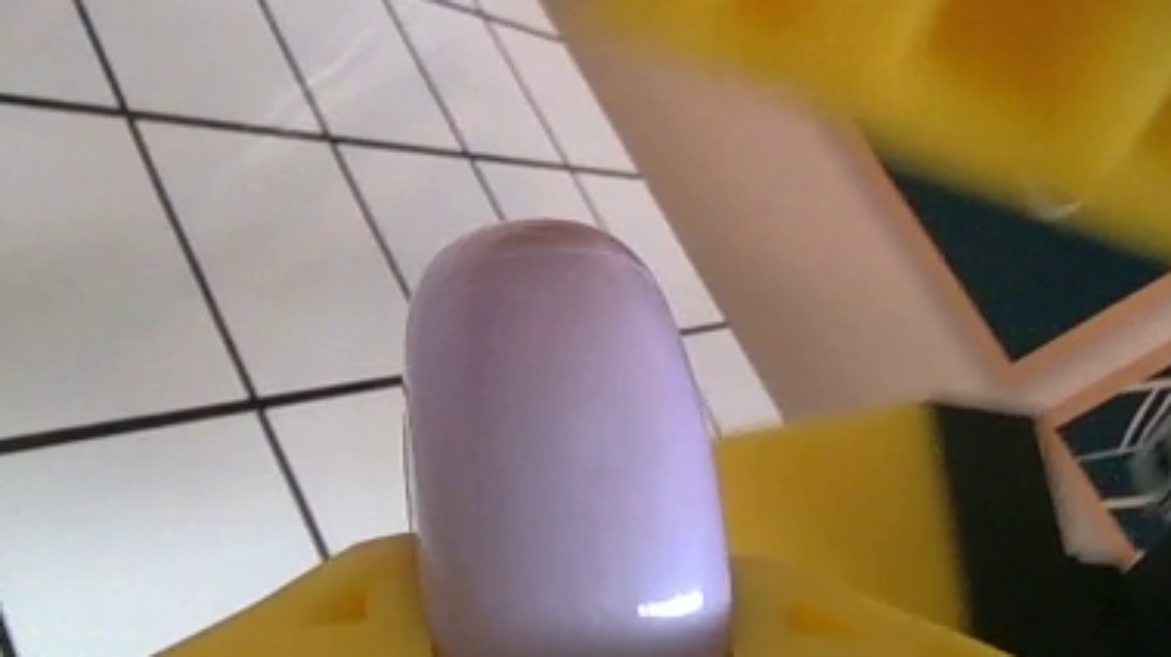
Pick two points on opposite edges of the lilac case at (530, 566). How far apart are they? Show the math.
Physical span ≈ 1.9 cm
Opposite edges: (423, 579), (725, 544)
Span in pixels = sqrt((725 - 423)^2 + (579 - 544)^2) = 304 px
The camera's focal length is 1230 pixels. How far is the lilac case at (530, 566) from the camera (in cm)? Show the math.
Depth = focal length * physical span / span in pixels = 1230 * 1.9 / 304 = 7.7 cm
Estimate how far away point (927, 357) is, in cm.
71.7
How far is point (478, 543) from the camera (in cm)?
7.4
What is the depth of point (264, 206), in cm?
40.5
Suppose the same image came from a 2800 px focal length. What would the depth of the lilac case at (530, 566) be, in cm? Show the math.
Depth = focal length * physical span / span in pixels = 2800 * 1.9 / 304 = 17.5 cm
